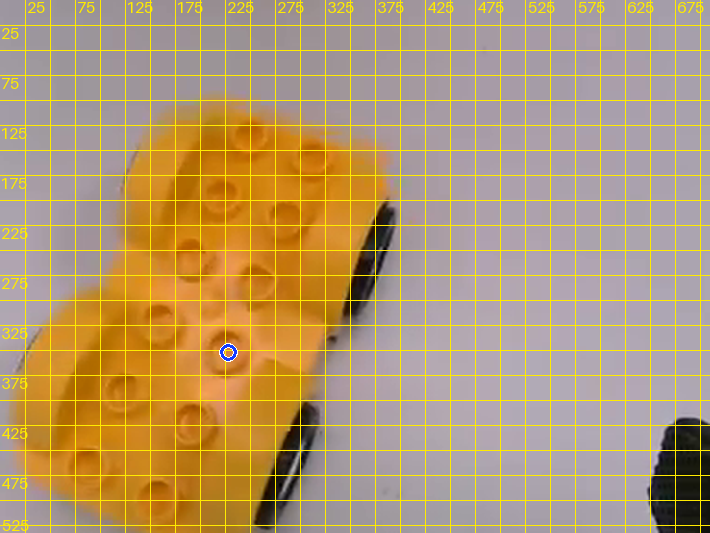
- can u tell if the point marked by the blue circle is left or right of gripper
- left
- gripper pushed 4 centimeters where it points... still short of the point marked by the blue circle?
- yes
